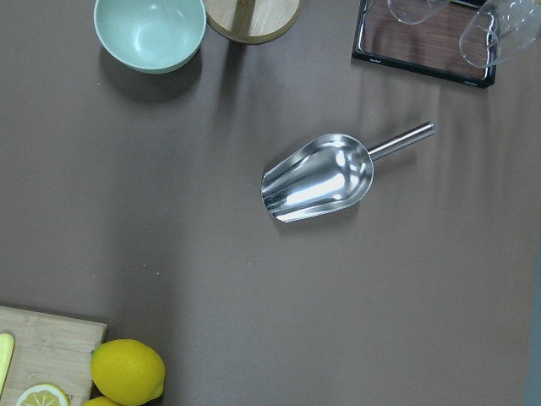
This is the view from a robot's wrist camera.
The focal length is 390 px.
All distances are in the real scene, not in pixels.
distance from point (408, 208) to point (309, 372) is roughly 262 mm
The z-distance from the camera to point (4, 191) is 494 mm.
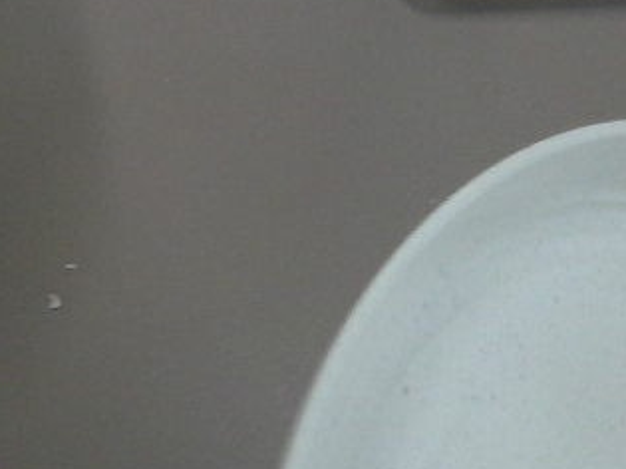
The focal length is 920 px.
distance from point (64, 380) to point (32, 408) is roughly 17 mm
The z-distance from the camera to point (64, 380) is 371 mm.
